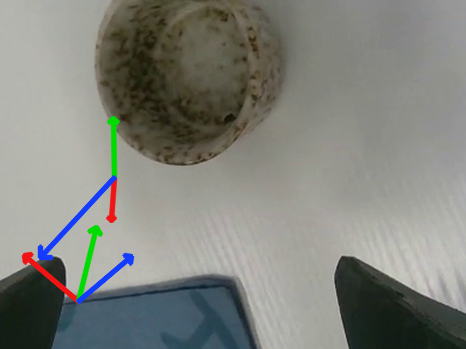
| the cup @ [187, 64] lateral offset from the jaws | left by 0.2 inches |
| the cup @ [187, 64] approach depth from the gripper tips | 3.7 inches |
